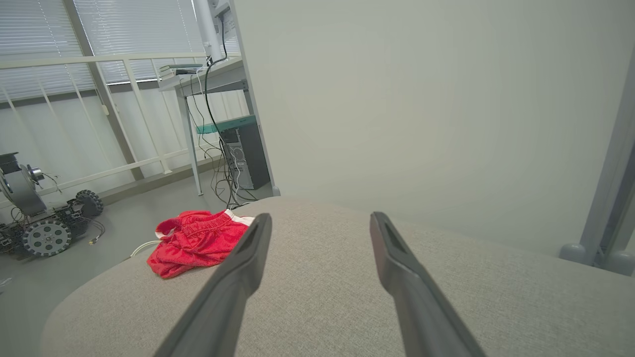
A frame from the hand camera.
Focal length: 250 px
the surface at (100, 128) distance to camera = 1.816 meters
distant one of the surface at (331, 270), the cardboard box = can't see any cardboard box
